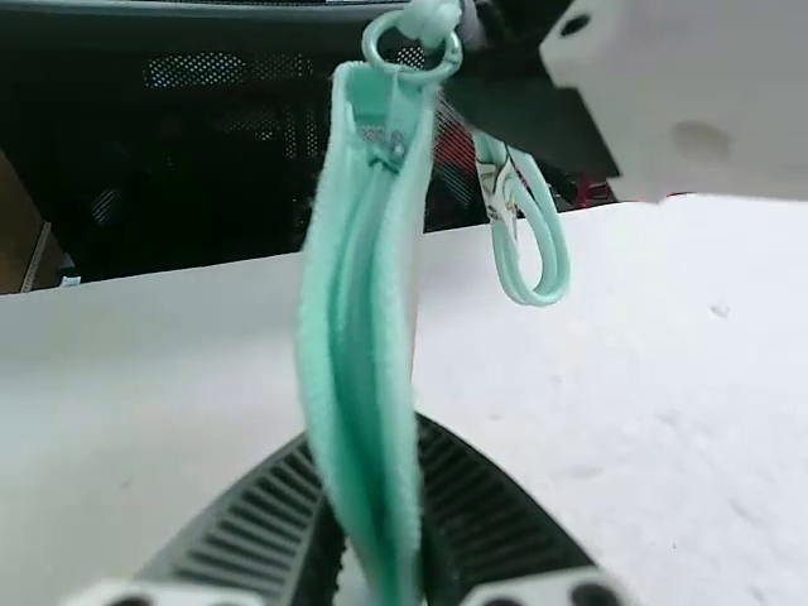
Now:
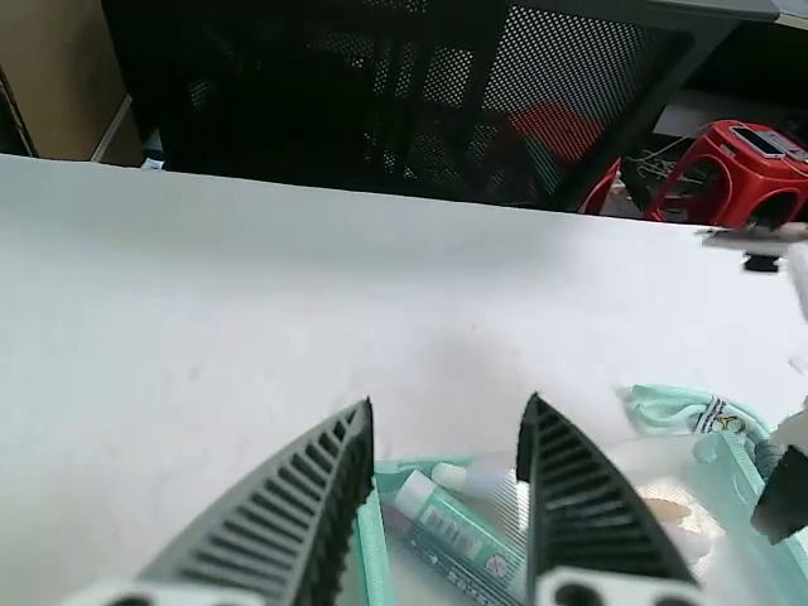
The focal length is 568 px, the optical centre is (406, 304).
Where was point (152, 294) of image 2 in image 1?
[73, 407]
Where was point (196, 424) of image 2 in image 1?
[138, 526]
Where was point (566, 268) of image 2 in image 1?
[484, 272]
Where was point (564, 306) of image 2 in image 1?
[489, 309]
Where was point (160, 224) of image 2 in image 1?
[73, 334]
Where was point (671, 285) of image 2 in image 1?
[586, 263]
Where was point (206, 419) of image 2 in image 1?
[148, 518]
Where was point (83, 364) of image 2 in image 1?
[14, 495]
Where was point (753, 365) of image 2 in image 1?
[678, 318]
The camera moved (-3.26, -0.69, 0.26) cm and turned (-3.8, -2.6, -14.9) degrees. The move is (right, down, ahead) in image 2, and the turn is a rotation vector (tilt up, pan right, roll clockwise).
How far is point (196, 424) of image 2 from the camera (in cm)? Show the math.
Same point in image 1: (138, 526)
Lens distortion: small
Without the rotation = (138, 526) rotated by (3.8, 2.6, 14.9) degrees = (132, 410)
Shift in x = 132 - 196 = -64 px
Pixels from centre = 132 - 406 = -274 px
Depth = (focal length * move right - pixels from centre * move ahead) / shift = (568 * (-3.26) - (-274) * 0.26) / (-64) = (-1851.68 - (-71.24)) / (-64) = -1780.44 / (-64) = 27.8 cm
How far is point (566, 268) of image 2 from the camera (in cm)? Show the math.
Same point in image 1: (484, 272)
Lens distortion: small
Without the rotation = (484, 272) rotated by (3.8, 2.6, 14.9) degrees = (521, 259)
Shift in x = 521 - 566 = -45 px
Pixels from centre = 521 - 406 = 115 px
Depth = (focal length * move right - pixels from centre * move ahead) / shift = (568 * (-3.26) - 115 * 0.26) / (-45) = (-1851.68 - 29.9) / (-45) = -1881.58 / (-45) = 41.8 cm
